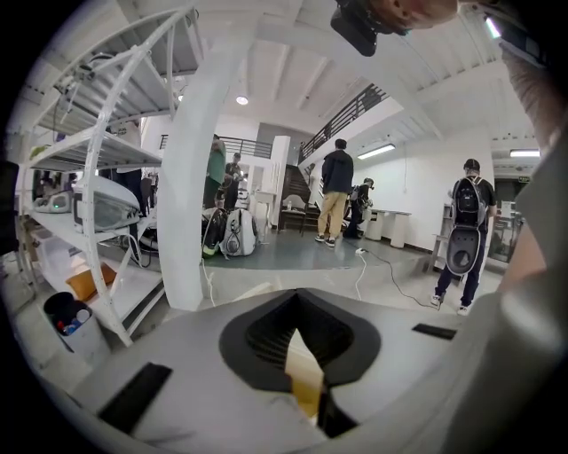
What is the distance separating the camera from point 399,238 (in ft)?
7.05

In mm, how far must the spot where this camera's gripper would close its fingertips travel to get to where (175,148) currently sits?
911

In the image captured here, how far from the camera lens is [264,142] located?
555.8 cm

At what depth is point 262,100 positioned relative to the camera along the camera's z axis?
4830mm

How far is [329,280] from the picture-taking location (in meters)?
1.09

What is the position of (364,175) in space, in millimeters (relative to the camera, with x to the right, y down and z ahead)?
(2209, -1464, 3582)

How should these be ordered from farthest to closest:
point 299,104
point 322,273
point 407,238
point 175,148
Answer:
point 299,104 > point 407,238 > point 322,273 > point 175,148

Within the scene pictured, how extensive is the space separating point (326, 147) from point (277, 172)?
2.00 metres

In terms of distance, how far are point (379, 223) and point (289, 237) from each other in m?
2.07

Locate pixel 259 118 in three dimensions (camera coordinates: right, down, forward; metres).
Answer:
(-1.425, -4.887, 5.153)

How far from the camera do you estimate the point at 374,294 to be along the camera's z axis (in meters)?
1.15

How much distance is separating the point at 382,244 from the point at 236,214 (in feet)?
8.81

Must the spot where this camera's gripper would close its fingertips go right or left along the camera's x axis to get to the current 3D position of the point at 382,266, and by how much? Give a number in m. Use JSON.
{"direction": "right", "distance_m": 0.996}

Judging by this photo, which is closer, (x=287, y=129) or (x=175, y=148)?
(x=175, y=148)

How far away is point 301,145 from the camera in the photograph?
18.961 ft

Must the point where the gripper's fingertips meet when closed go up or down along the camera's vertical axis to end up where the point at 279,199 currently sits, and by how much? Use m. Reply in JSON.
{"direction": "up", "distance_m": 0.523}

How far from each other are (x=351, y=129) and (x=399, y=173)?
1.50m

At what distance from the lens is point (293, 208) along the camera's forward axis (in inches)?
95.07

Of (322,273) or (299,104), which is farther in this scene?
(299,104)

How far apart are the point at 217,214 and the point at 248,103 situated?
678.0 centimetres

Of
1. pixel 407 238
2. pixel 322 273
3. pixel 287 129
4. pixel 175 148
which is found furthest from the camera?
pixel 287 129

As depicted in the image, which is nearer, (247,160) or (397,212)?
(397,212)

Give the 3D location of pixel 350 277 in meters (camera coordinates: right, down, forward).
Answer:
(0.561, 0.502, 1.150)

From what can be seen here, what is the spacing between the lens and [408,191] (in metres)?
2.27

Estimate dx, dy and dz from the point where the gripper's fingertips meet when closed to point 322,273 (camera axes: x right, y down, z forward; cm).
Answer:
(26.1, 36.4, 95.4)

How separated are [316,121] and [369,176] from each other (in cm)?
464.3

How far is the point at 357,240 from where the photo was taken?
246.5 centimetres
